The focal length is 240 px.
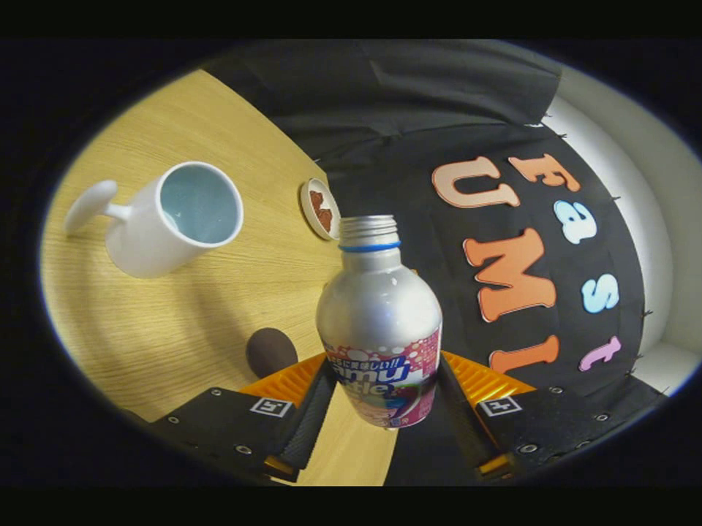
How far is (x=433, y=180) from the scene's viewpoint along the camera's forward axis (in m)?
0.787

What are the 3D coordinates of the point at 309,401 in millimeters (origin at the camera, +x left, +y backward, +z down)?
(21, -88, 71)

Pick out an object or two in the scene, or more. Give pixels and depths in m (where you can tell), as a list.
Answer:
- silver metal bottle (379, 321): 0.100 m
- small round white coaster (320, 209)
- light wooden table (147, 329)
- white ceramic cup (172, 219)

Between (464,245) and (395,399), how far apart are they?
71.5 centimetres

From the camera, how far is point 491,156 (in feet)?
2.393

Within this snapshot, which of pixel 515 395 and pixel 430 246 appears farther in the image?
pixel 430 246

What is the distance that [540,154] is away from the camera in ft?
2.155

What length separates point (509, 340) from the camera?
61.3cm

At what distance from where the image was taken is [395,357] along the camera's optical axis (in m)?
0.101

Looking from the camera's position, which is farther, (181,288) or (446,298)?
(446,298)

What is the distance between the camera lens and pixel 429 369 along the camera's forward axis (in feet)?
0.369

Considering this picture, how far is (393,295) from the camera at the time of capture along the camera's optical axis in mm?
104

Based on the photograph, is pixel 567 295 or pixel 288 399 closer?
pixel 288 399

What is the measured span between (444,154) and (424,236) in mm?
411

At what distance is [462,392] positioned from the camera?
8.5 centimetres

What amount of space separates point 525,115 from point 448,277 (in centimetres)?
102.3

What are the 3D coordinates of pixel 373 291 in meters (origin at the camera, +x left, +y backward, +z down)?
(-0.010, -0.105, 0.015)

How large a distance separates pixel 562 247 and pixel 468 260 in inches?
15.93
